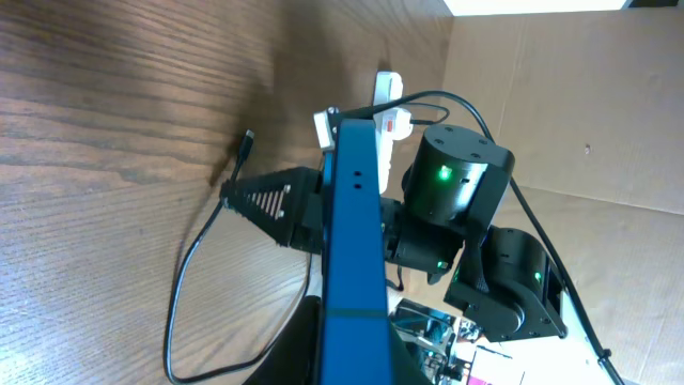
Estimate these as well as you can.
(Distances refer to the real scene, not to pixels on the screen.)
The spot at column 89, row 67 and the spot at column 370, row 194: distance? Answer: 21.6 cm.
The spot at column 100, row 54 and the spot at column 107, row 119: distance? Answer: 4.0 cm.
The spot at column 586, row 279 and the spot at column 252, row 168: distance? Answer: 85.0 cm.
Check which of the spot at column 370, row 194 and the spot at column 32, row 83 is farther from the camera. Answer: The spot at column 32, row 83.
The spot at column 252, row 168 or the spot at column 107, row 119: which one is farther away from the camera? Answer: The spot at column 252, row 168.
From the viewpoint of this shot, is the spot at column 100, row 54 under 30 cm away? True or false? Answer: True.
